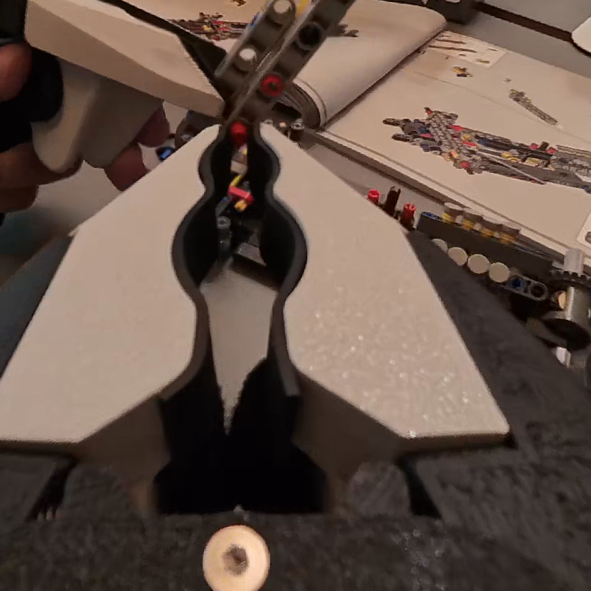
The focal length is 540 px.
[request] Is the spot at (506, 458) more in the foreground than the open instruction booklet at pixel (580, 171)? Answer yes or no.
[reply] Yes.
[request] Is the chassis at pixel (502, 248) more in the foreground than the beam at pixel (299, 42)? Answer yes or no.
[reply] No.
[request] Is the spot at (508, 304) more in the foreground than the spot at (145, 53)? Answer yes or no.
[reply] No.
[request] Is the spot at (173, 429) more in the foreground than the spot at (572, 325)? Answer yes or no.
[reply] Yes.
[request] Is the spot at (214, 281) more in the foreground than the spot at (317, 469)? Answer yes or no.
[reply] No.
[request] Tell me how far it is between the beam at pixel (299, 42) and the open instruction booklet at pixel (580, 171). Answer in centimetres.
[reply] About 25.3 centimeters.
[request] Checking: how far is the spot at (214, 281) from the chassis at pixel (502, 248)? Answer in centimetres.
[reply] About 12.6 centimeters.
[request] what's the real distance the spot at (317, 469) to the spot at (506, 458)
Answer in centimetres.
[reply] About 14.3 centimeters.
